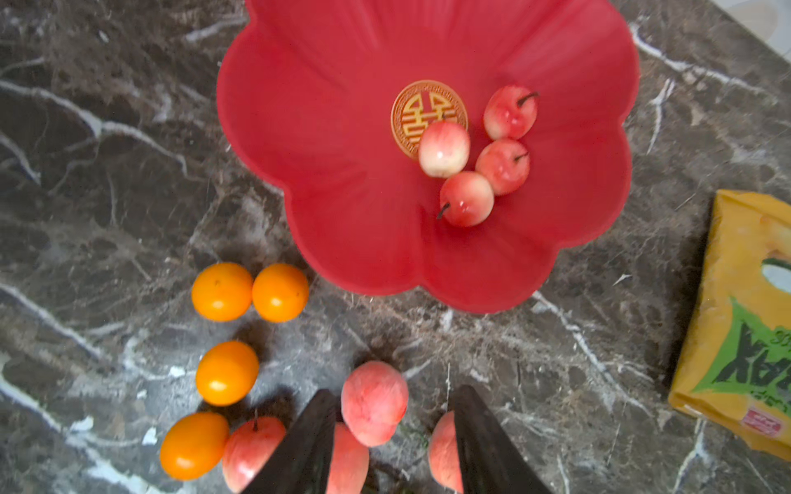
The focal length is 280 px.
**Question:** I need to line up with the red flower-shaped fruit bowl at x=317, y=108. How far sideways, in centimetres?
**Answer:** left: 5.4 cm

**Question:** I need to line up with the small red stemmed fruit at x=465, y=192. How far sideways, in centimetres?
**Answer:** right: 4.5 cm

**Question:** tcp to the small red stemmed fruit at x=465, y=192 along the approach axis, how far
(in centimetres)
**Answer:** 11.3 cm

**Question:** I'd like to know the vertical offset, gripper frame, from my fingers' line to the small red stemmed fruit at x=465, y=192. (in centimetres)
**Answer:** up: 3.6 cm

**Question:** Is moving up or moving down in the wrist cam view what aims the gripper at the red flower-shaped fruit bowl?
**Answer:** up

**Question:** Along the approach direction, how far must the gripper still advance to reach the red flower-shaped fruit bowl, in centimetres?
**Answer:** 14.4 cm

